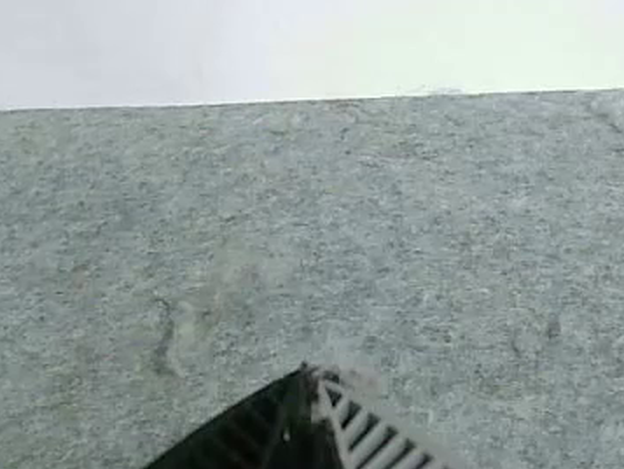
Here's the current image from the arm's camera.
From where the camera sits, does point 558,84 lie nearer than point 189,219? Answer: no
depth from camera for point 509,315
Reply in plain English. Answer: The distance from the camera to point 509,315 is 11.7 inches.
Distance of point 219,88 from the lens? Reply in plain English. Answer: The camera's distance to point 219,88 comes out to 18.3 inches.
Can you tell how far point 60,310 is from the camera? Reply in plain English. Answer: In camera coordinates, point 60,310 has a depth of 12.8 inches.
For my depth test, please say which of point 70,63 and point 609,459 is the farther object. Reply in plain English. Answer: When point 70,63 and point 609,459 are compared by camera distance, the farther is point 70,63.
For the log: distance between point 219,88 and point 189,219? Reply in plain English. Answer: The actual distance between point 219,88 and point 189,219 is close to 4.8 inches.
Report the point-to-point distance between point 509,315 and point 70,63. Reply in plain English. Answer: The Euclidean distance from point 509,315 to point 70,63 measures 11.7 inches.
